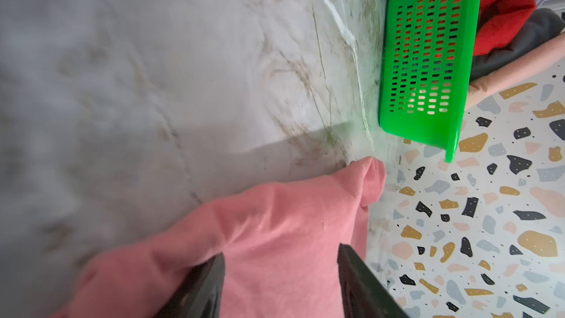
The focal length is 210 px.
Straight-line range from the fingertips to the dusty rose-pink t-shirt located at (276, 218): 2 cm.
